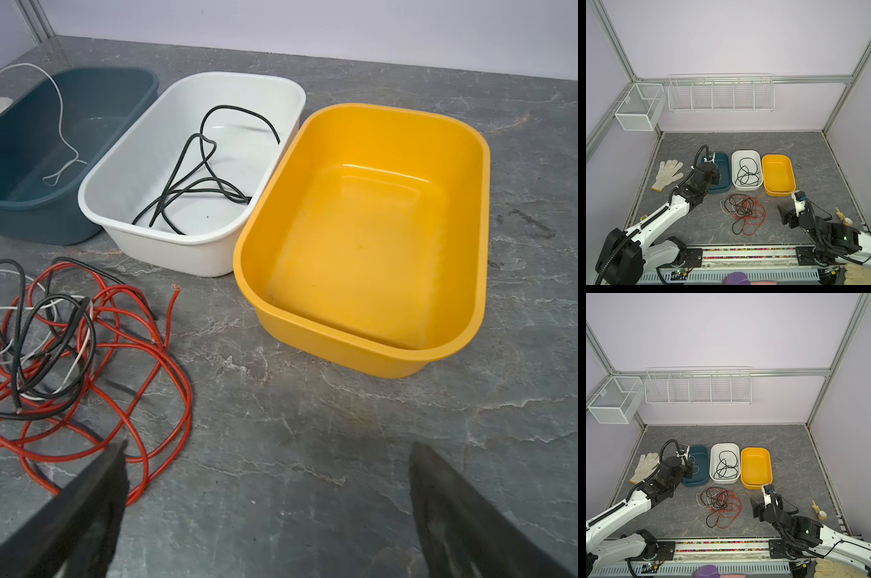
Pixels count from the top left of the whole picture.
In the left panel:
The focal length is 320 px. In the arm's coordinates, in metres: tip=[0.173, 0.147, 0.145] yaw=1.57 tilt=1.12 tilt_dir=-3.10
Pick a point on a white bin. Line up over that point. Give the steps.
White bin: pixel (181, 255)
Spot straight below the gripper: (285, 504)
Offset right in the picture ≈ -0.076 m
Offset up in the picture ≈ 0.160 m
Picture right, in the arm's axes = (cos(yaw), sin(yaw)) = (cos(1.57), sin(1.57)) = (0.001, 1.000)
Picture up, in the arm's axes = (-sin(yaw), cos(yaw)) = (-1.000, 0.001)
Move = offset right · picture right + offset up · picture up = -0.076 · (0.001, 1.000) + 0.160 · (-1.000, 0.001) = (-0.160, -0.076) m
Goal = tip + move = (0.173, 0.147) + (-0.160, -0.076) = (0.013, 0.071) m
Distance to move = √((-0.160)² + (-0.076)²) = 0.177 m
Already lined up (within 0.02 m)? 0.177 ≥ 0.02, so no
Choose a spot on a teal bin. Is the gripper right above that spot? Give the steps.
Teal bin: pixel (24, 221)
Spot straight below the gripper: (285, 504)
Offset right in the picture ≈ -0.227 m
Offset up in the picture ≈ 0.206 m
Picture right, in the arm's axes = (cos(yaw), sin(yaw)) = (cos(1.57), sin(1.57)) = (0.001, 1.000)
Picture up, in the arm's axes = (-sin(yaw), cos(yaw)) = (-1.000, 0.001)
Move = offset right · picture right + offset up · picture up = -0.227 · (0.001, 1.000) + 0.206 · (-1.000, 0.001) = (-0.206, -0.227) m
Goal = tip + move = (0.173, 0.147) + (-0.206, -0.227) = (-0.033, -0.080) m
Distance to move = √((-0.206)² + (-0.227)²) = 0.307 m
Lined up (within 0.02 m)? 0.307 ≥ 0.02, so no
